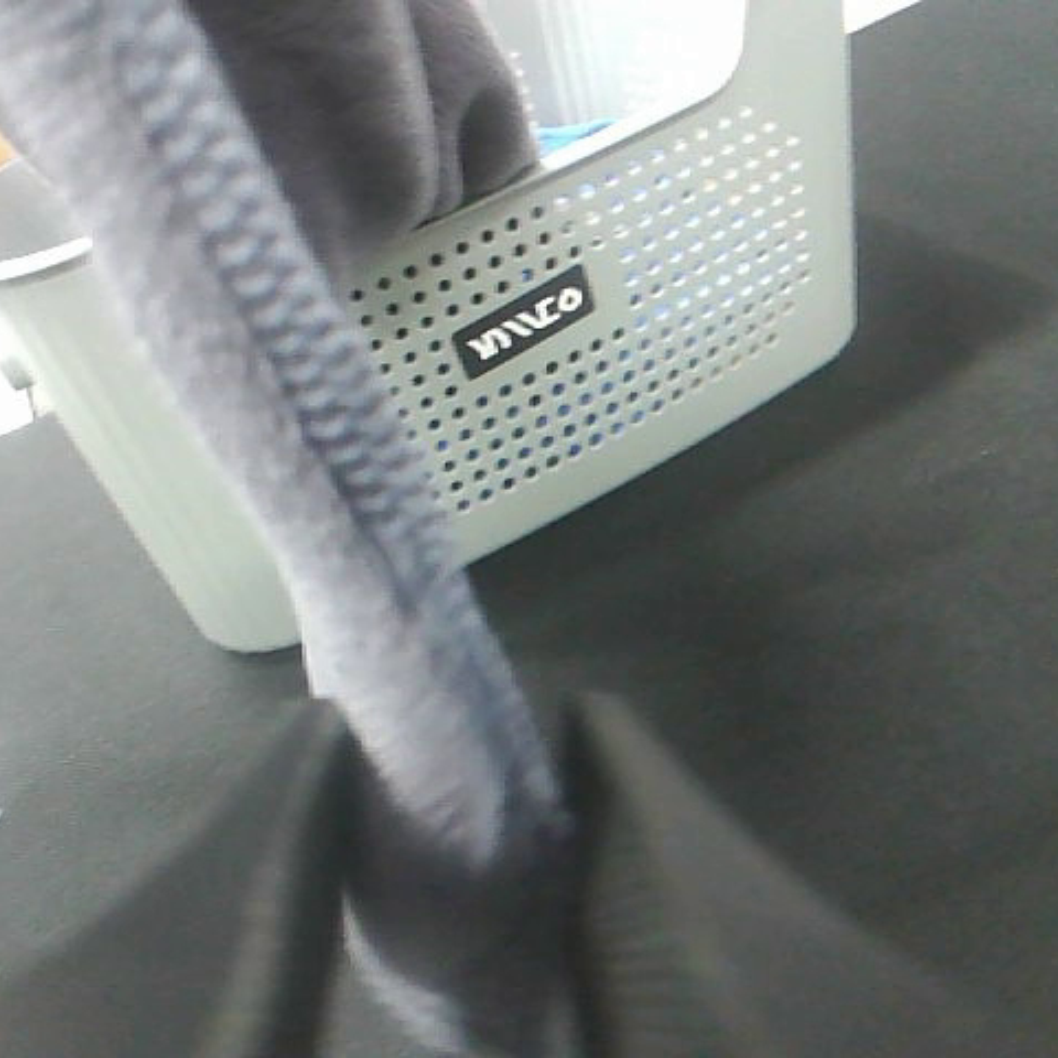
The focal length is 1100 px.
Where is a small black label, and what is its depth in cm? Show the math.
Pixel: (508, 331)
Endpoints: (461, 358), (590, 287)
Apparent span = sqrt((590 - 461)**2 + (358 - 287)**2) = 147 px
Actual span ~ 5.1 cm
Distance = focal length * actual span / apparent span = 1100 * 5.1 / 147 = 38.2 cm
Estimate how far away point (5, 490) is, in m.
0.630
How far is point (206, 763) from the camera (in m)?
0.398
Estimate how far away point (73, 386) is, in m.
0.340
